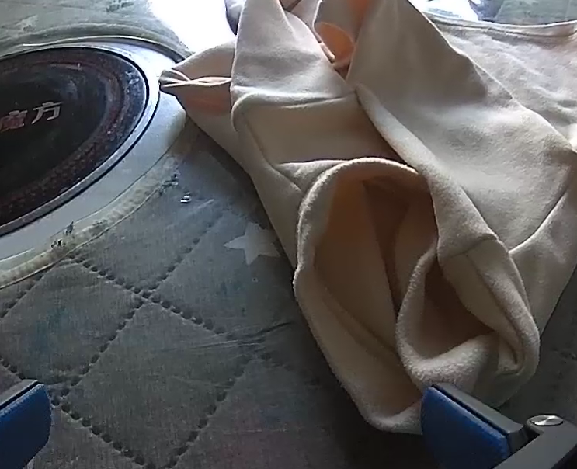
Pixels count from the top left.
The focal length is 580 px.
[INFO] estimated depth of the surface at (164, 76): 0.311 meters
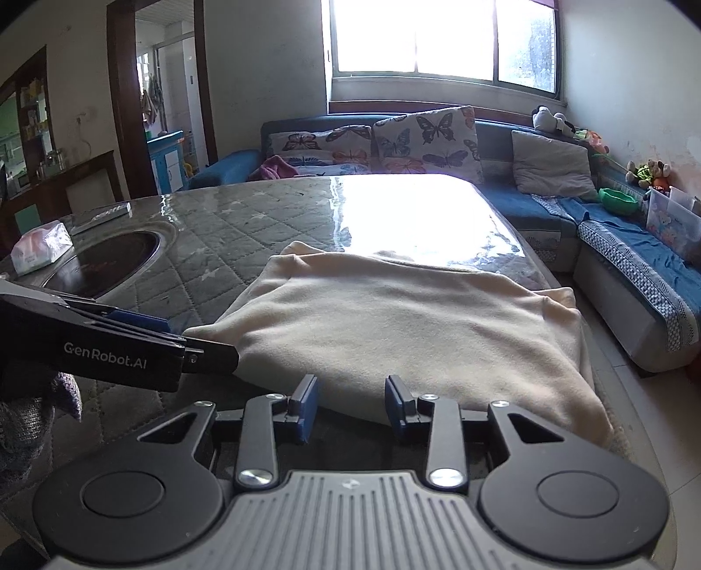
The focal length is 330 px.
[INFO] estimated depth of the surface at (256, 140): 1.839 meters
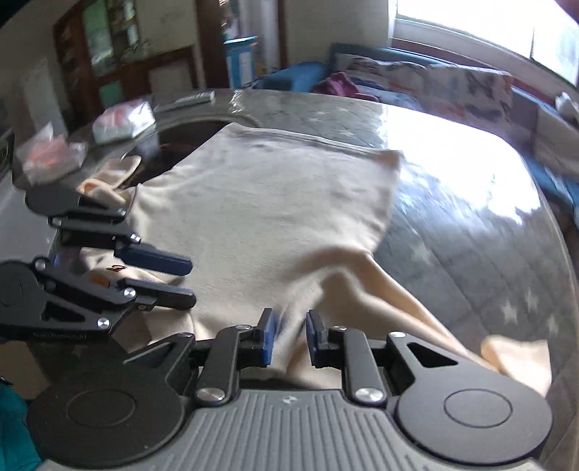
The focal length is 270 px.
[INFO] estimated depth of the surface at (218, 291): 0.197 meters
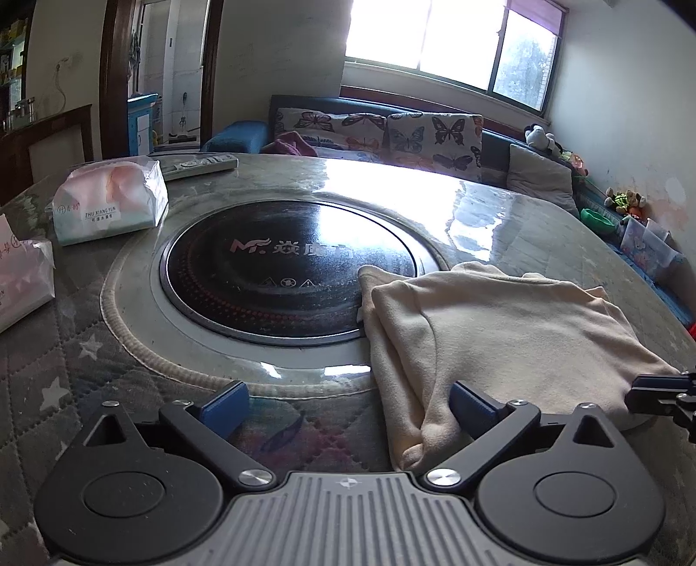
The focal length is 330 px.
[INFO] estimated depth of the surface at (495, 146): 1.762 meters
